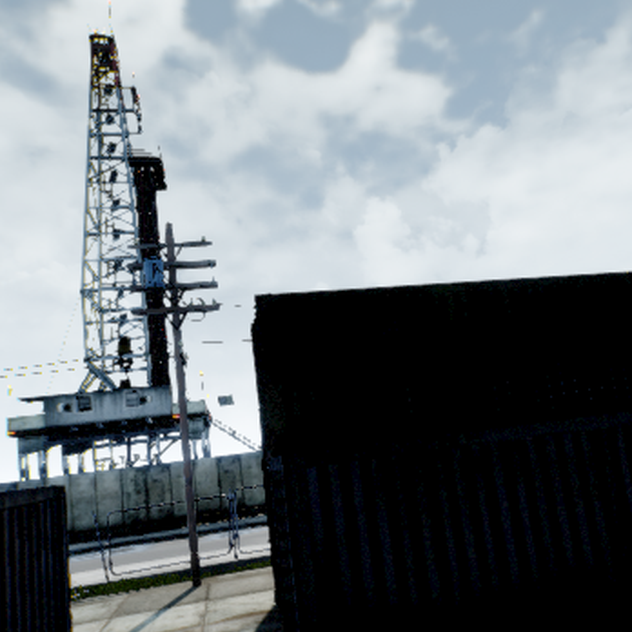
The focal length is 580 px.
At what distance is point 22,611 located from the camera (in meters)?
6.42

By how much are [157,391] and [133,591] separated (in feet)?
68.3

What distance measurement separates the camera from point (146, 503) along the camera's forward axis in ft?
100

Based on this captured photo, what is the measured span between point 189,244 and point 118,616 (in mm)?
9752

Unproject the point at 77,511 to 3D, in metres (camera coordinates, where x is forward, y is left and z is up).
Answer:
(30.01, 12.06, -10.09)

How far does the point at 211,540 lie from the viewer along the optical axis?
2516 centimetres

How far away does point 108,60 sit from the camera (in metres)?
46.4

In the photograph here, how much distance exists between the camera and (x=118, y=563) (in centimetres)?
2197

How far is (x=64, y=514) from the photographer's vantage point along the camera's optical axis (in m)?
8.12

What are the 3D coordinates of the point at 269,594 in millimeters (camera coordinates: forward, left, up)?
(12767, 1005, -6305)

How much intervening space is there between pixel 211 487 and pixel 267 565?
50.6 ft

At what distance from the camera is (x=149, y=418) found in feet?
116

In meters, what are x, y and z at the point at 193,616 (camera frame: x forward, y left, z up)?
(11.83, 2.50, -6.25)

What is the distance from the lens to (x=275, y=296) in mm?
10989

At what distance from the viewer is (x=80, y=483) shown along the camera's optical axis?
30.4 metres

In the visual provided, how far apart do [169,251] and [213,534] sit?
624 inches

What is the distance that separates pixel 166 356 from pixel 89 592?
2809cm
